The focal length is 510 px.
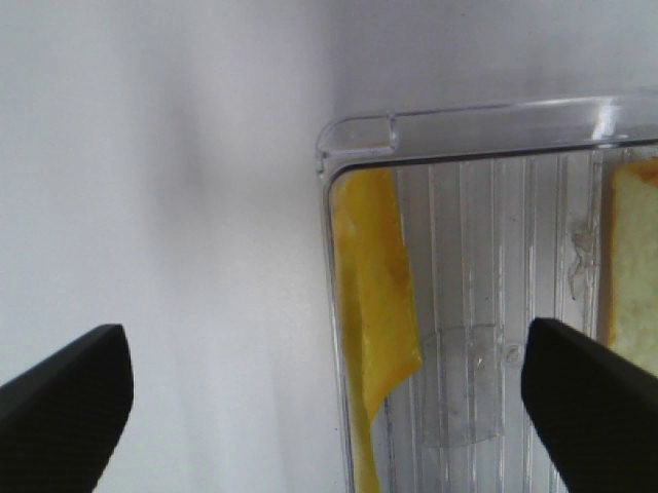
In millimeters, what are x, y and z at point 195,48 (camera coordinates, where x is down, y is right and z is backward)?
(-59, -44, -173)

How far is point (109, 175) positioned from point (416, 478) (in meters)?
0.171

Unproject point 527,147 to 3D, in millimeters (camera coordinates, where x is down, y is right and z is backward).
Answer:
(-27, 71, -180)

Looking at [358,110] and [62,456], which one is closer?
[62,456]

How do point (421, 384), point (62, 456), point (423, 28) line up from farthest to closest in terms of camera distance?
1. point (421, 384)
2. point (423, 28)
3. point (62, 456)

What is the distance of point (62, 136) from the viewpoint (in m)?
0.180

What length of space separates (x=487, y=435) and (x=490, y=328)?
0.047 metres

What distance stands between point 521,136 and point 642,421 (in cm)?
11.8

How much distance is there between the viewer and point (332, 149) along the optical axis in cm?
18.1

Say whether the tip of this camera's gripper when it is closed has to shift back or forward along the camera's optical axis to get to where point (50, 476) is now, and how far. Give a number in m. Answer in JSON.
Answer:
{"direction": "back", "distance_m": 0.033}

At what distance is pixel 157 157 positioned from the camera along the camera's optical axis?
0.596 feet

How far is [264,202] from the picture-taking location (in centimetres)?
18.5

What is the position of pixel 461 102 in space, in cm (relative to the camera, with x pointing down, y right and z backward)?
(-4.2, 4.7, -17.7)

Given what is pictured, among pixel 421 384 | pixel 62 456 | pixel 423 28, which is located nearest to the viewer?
pixel 62 456

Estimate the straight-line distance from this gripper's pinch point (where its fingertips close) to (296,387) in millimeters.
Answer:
90

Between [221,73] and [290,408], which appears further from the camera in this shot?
[290,408]

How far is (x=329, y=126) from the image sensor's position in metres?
0.179

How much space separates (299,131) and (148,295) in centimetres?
8.5

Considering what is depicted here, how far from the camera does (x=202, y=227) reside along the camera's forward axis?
0.188 metres

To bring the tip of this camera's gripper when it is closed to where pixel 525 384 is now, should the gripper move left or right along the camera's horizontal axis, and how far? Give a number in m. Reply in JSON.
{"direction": "right", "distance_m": 0.047}

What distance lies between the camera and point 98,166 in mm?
182

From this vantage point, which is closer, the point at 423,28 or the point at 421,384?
the point at 423,28

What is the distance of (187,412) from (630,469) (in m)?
0.166

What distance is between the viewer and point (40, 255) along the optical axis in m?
0.190

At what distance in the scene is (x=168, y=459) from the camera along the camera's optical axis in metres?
0.211

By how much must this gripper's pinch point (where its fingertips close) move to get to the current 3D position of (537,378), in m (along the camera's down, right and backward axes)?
(0.003, 0.047, 0.006)
